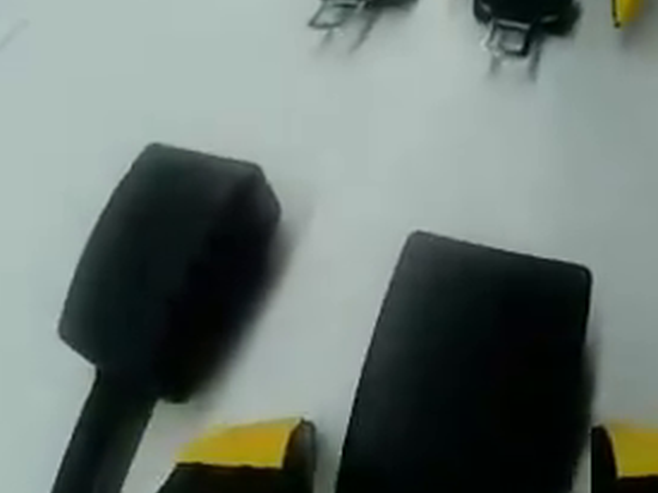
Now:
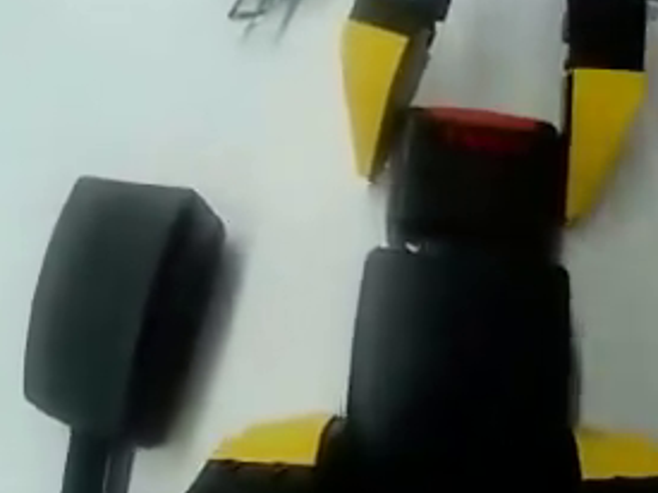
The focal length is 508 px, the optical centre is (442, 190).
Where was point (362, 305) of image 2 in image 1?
[400, 281]
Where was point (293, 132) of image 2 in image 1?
[356, 135]
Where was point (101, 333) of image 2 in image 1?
[146, 281]
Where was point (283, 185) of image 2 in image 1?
[340, 180]
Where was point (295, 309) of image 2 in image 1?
[336, 292]
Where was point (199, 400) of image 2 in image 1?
[228, 364]
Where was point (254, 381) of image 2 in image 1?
[285, 353]
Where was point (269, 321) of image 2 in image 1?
[309, 300]
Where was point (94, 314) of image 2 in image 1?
[143, 263]
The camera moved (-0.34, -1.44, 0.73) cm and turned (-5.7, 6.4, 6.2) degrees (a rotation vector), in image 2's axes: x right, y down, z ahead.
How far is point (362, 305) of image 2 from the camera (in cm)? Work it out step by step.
Match in image 1: (400, 281)
Lens distortion: small
Corrected for the turn = (400, 281) rotated by (5.7, -6.4, -6.2) degrees = (351, 238)
Disparity in y = 238 - 305 = -67 px
Pixels from centre = 238 - 190 = 48 px
Depth = (focal length * move down - pixels from centre * move ahead) / disparity = (508 * (-1.44) - 48 * 0.73) / (-67) = (-731.52 - 35.04) / (-67) = -766.56 / (-67) = 11.4 cm
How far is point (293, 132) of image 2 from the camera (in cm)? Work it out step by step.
Match in image 1: (356, 135)
Lens distortion: small
Corrected for the turn = (356, 135) rotated by (5.7, -6.4, -6.2) degrees = (286, 94)
Disparity in y = 94 - 132 = -38 px
Pixels from centre = 94 - 190 = -96 px
Depth = (focal length * move down - pixels from centre * move ahead) / disparity = (508 * (-1.44) - (-96) * 0.73) / (-38) = (-731.52 - (-70.08)) / (-38) = -661.44 / (-38) = 17.4 cm
